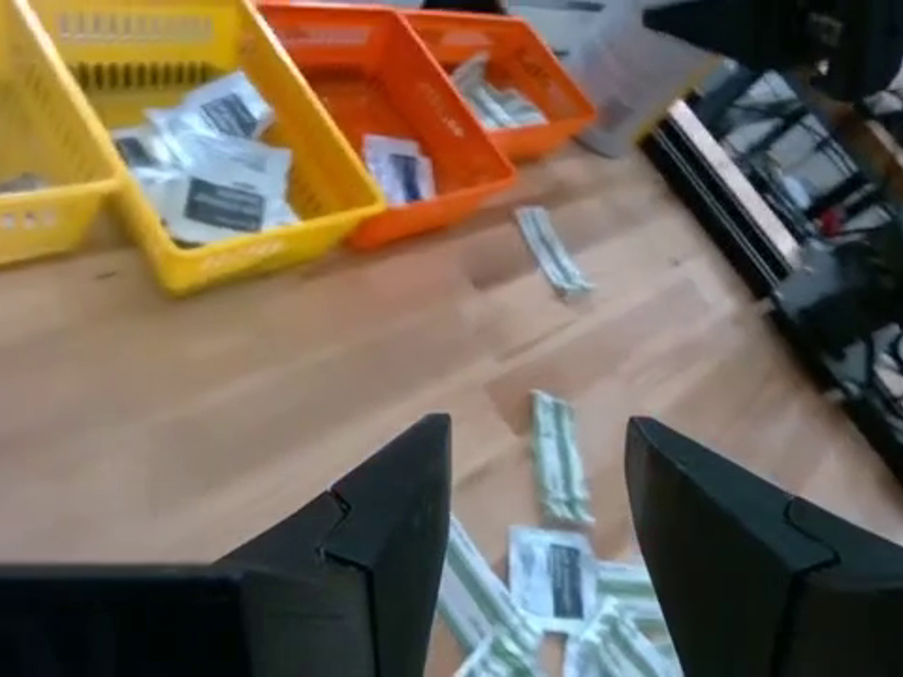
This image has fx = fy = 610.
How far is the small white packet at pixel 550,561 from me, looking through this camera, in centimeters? 32.9 centimeters
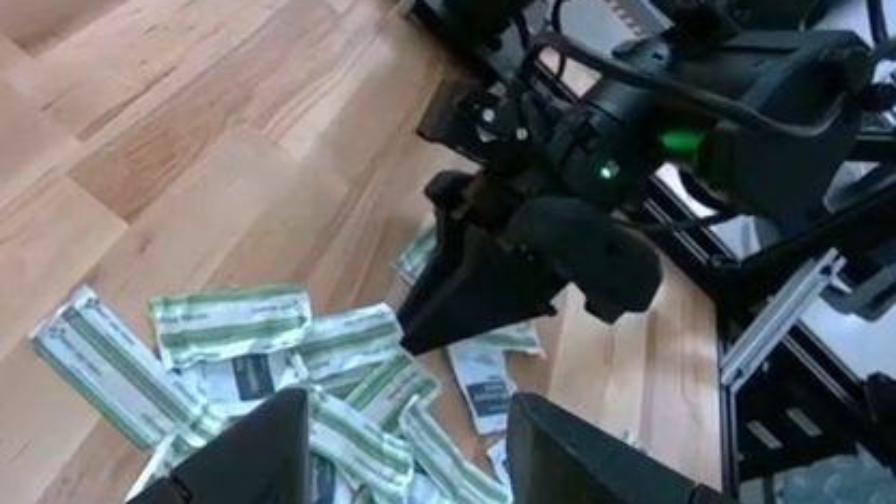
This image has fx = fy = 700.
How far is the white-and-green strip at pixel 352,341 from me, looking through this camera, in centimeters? 38.0 centimeters
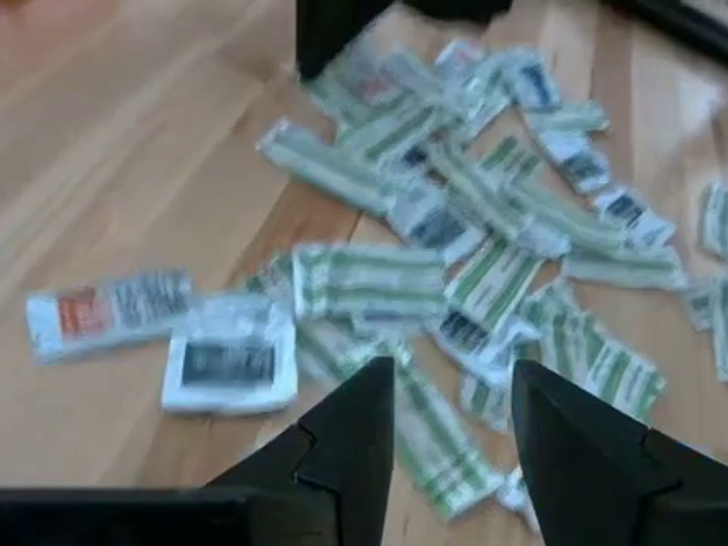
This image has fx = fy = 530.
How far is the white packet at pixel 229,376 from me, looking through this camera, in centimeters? 22.1 centimeters
